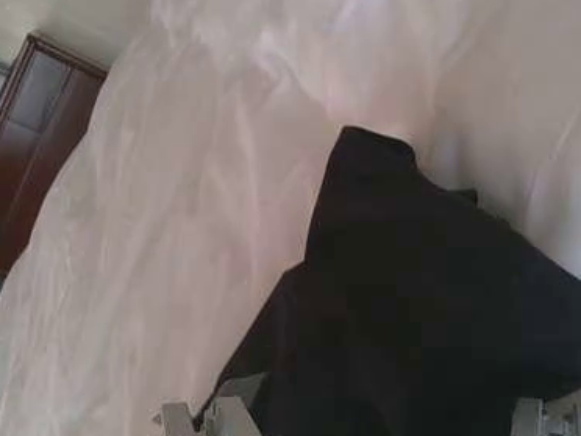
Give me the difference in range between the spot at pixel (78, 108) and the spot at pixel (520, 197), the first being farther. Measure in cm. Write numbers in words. two hundred eighty-nine centimetres
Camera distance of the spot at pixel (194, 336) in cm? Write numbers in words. forty-two centimetres
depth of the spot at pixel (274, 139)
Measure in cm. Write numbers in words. forty-four centimetres
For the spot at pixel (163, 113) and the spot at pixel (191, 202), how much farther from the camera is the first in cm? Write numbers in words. twenty-two centimetres
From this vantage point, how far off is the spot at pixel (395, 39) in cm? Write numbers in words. thirty-two centimetres
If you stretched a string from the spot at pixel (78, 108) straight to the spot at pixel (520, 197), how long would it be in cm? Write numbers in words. three hundred thirteen centimetres
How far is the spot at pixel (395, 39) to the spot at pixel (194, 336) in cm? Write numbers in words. twenty-four centimetres
